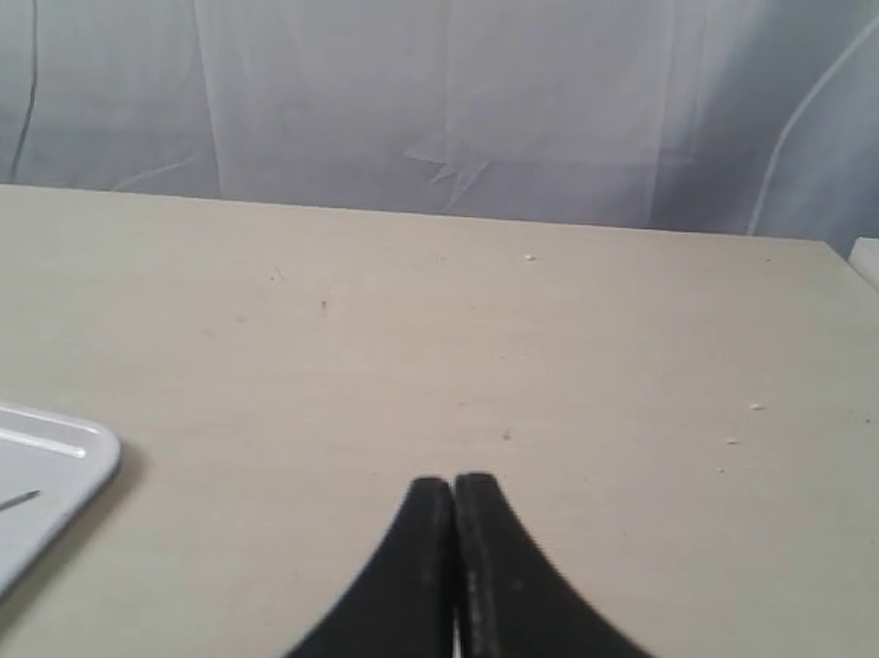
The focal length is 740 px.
fingertip distance (the thin metal skewer) ... 31.5 cm
